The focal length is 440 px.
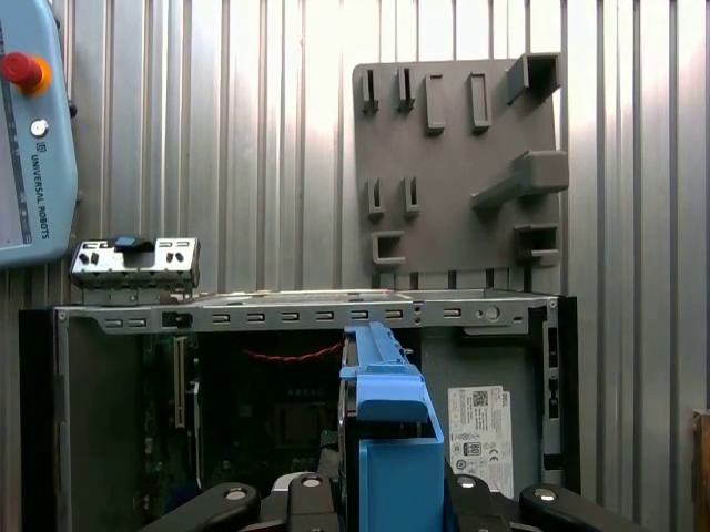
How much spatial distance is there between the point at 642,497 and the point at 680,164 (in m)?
0.356

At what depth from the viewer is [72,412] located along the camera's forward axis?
28.7 centimetres

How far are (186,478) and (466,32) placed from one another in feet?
1.762

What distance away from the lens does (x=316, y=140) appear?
17.85 inches

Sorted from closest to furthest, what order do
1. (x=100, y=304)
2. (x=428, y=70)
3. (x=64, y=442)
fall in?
(x=64, y=442), (x=100, y=304), (x=428, y=70)

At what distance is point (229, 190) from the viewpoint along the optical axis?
450mm

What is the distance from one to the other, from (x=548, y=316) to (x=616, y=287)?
0.740ft

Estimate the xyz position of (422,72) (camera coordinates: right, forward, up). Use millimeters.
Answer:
(68, 445, 203)

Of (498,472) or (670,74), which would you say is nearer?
(498,472)

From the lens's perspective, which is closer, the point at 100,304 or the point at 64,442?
the point at 64,442

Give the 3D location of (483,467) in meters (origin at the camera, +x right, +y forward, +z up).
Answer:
(0.087, 0.297, -0.133)

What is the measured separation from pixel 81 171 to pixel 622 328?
587mm

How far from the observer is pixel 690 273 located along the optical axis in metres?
0.462

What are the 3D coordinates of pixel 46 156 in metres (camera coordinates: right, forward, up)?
(-0.289, 0.405, 0.107)

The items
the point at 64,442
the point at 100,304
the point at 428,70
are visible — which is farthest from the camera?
the point at 428,70

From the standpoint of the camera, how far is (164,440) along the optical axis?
0.428 metres

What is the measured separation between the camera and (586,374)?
0.458 m

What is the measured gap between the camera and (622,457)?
1.503 ft

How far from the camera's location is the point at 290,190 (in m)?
0.452

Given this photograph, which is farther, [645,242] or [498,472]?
[645,242]

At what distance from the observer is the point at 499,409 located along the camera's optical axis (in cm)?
29.8

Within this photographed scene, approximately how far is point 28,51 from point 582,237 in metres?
0.572

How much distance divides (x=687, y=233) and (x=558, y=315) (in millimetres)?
288
